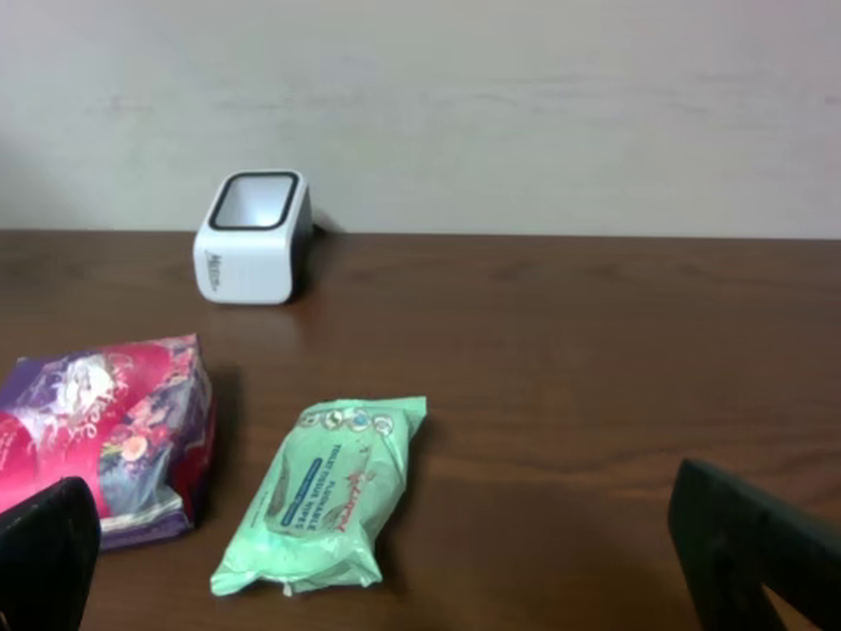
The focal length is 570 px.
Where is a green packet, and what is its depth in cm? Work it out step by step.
Location: (332, 488)
Endpoints: (292, 593), (343, 400)
Apparent span = sqrt((343 - 292)**2 + (593 - 400)**2) = 200 px
Actual span ~ 10.7 cm
Depth = focal length * actual span / apparent span = 570 * 10.7 / 200 = 30.5 cm
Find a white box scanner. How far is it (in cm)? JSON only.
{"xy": [258, 226], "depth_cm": 48.3}
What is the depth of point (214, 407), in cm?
35.3
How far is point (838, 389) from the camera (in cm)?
35.8
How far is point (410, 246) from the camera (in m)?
0.586
